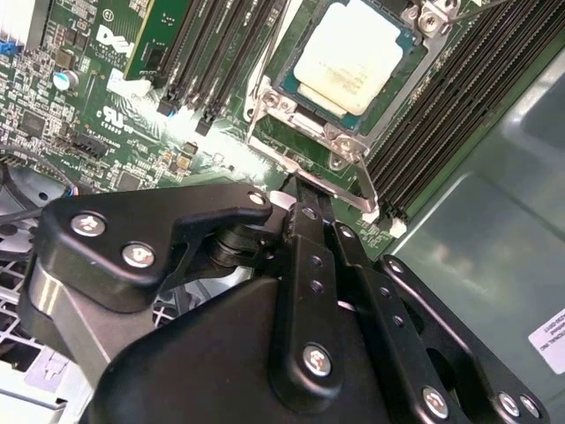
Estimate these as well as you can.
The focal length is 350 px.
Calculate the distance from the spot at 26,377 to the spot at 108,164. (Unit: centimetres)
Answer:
About 12.0 cm apart.
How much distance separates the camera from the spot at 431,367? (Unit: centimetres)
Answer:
I'd estimate 7.4 cm.
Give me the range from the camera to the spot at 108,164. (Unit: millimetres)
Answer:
Close to 204 mm.
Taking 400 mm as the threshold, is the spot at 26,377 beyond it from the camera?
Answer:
No
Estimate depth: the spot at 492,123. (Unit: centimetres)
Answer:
The depth is 19.2 cm.
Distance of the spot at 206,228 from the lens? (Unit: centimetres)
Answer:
The camera is 9.6 cm from the spot at 206,228.
